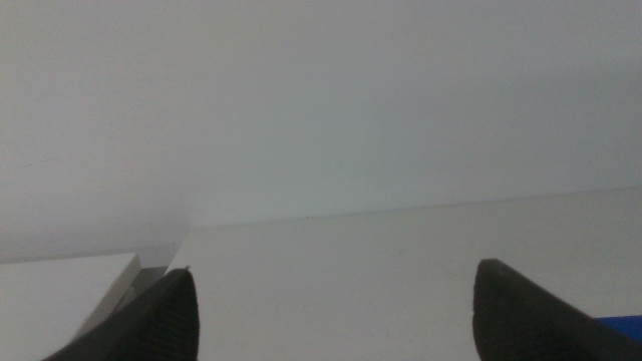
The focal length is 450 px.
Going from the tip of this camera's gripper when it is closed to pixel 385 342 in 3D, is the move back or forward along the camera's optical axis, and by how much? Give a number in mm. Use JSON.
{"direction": "forward", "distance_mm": 288}

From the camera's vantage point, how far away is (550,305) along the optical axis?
0.090m

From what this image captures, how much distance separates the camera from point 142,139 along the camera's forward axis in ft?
2.048

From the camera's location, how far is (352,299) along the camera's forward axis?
1.547ft

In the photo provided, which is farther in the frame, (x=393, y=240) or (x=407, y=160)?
(x=407, y=160)

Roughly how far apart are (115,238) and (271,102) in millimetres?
317

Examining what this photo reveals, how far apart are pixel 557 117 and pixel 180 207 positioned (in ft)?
1.770

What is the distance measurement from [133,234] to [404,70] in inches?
17.98

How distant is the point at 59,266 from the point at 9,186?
0.498ft

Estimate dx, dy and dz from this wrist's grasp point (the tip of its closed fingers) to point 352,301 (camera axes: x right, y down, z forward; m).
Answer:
(0.024, 0.094, 0.349)

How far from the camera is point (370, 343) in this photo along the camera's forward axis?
0.408m

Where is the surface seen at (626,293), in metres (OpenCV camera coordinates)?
(0.284, 0.104, 0.430)

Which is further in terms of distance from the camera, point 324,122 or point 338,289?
point 324,122

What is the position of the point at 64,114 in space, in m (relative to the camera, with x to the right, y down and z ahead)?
(-0.349, -0.091, 0.610)

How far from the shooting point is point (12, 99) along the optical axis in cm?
60.2

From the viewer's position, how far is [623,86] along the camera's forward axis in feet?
1.959

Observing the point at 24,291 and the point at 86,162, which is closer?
the point at 24,291

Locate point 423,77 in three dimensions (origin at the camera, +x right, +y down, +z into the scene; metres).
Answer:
(0.127, -0.137, 0.592)

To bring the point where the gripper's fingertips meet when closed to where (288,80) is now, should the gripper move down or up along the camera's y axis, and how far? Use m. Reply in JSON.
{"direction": "up", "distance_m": 0.162}

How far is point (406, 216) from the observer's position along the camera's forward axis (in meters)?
0.642

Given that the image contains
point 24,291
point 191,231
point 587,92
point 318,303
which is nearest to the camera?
point 318,303

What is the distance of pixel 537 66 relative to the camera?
1.927 ft

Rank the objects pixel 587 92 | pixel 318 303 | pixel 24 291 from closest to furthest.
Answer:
1. pixel 318 303
2. pixel 24 291
3. pixel 587 92

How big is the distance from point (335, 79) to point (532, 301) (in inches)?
20.71

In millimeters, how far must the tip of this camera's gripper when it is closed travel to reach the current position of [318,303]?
367

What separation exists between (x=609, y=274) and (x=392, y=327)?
0.759 ft

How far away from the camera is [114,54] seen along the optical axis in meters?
0.581
